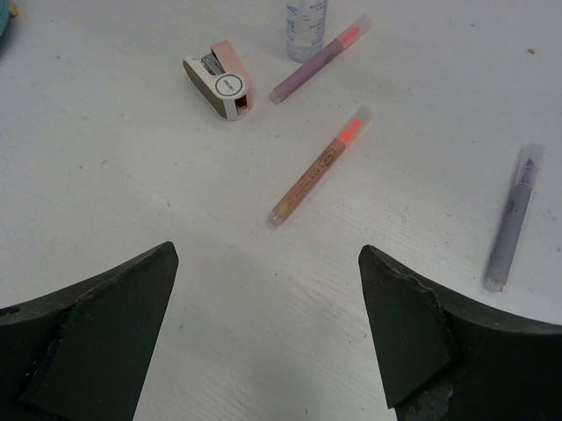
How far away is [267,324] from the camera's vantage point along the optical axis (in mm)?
226

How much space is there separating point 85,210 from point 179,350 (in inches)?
5.01

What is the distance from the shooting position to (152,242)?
0.248 metres

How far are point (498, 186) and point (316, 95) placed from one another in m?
0.158

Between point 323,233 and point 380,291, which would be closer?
point 380,291

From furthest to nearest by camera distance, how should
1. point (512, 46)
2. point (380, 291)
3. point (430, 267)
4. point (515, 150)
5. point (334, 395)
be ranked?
point (512, 46) → point (515, 150) → point (430, 267) → point (334, 395) → point (380, 291)

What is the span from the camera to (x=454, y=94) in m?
0.285

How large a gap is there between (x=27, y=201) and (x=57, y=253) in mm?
53

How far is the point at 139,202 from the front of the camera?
0.259 meters

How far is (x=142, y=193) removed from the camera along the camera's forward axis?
26.1cm

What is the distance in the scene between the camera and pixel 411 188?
257 millimetres

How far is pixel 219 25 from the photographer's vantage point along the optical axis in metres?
0.318

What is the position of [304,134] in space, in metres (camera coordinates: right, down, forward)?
(0.018, -0.065, 0.275)

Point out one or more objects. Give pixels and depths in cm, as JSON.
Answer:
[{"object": "pink-white block", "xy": [221, 85], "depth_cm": 26.1}, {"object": "orange pen", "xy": [317, 167], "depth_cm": 25.3}, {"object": "purple pen", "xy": [317, 58], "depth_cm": 29.1}, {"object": "grey pen", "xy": [511, 219], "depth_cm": 23.8}]

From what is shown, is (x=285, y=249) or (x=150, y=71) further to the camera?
(x=150, y=71)

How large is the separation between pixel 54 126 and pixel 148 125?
8.0 centimetres

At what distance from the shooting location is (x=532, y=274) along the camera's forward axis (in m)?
0.233

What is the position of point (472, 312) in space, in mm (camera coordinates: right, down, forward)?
(44, 22, 78)
